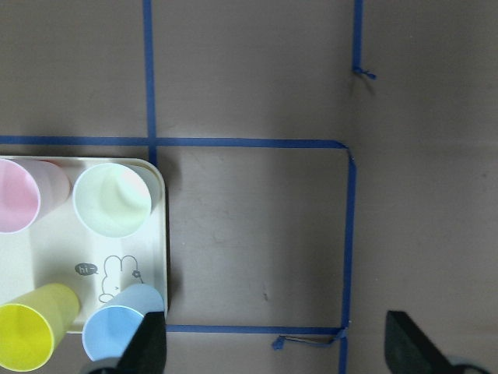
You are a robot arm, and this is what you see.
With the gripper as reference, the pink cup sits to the left.
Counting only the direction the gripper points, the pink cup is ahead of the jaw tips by 267 millimetres.
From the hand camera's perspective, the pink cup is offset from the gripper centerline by 16 millimetres up.
